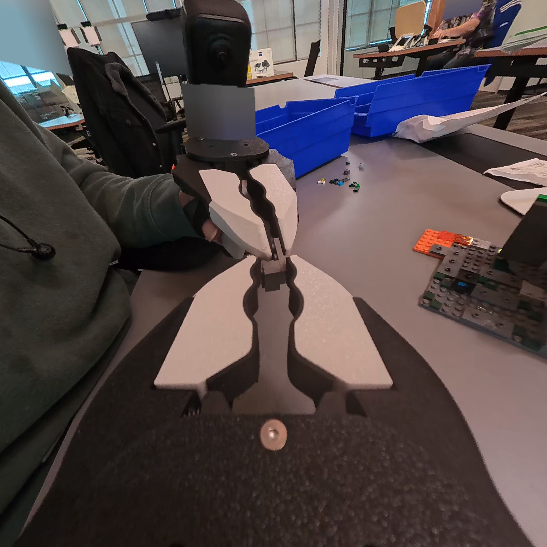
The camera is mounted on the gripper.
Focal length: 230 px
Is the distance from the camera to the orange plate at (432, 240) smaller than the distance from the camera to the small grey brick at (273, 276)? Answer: no
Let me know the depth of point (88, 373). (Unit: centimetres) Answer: approximately 20.4 cm
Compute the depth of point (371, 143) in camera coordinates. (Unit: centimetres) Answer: approximately 58.5 cm
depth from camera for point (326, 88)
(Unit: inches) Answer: approximately 40.2 in
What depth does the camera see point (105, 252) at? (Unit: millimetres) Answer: approximately 245 mm
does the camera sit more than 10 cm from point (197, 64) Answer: yes
